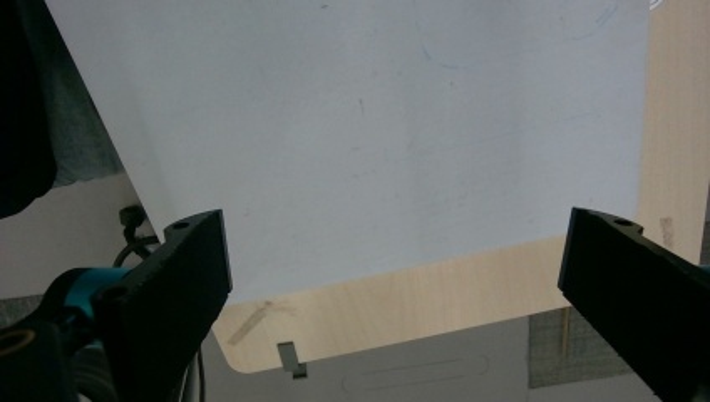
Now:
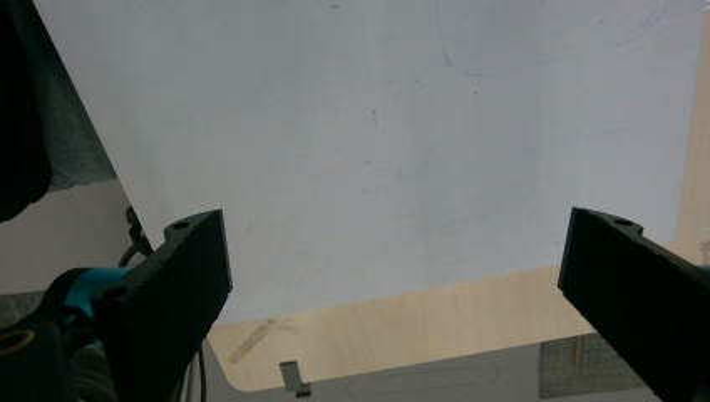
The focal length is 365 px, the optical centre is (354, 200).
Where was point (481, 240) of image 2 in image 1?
[462, 219]
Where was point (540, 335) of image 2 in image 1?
[519, 310]
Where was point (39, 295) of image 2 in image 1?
[35, 298]
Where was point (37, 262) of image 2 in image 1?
[30, 266]
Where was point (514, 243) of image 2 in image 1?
[492, 222]
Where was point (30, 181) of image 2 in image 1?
[37, 175]
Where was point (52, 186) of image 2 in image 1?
[56, 182]
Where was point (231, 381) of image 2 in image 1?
[231, 363]
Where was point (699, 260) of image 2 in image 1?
[659, 235]
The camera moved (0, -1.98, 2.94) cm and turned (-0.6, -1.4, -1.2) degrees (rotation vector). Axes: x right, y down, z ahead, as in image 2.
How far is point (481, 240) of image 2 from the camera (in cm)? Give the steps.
Match in image 1: (462, 219)
Lens distortion: small
With the camera's turn undone = (462, 219) rotated by (0.6, 1.4, 1.2) degrees = (471, 218)
Parallax in y = 218 - 240 = -22 px
Pixels from centre = 218 - 200 = 18 px
Depth = (focal length · move down - pixels from centre · move ahead) / parallax = (365 · (-1.98) - 18 · 2.94) / (-22) = (-722.7 - 52.92) / (-22) = -775.62 / (-22) = 35.3 cm
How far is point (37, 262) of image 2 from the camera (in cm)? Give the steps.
Match in image 1: (30, 266)
Lens distortion: small
With the camera's turn undone = (30, 266) rotated by (0.6, 1.4, 1.2) degrees = (45, 254)
Parallax in x = 45 - 37 = 8 px, too small to triangulate
Estimated depth ≈ 109.3 cm
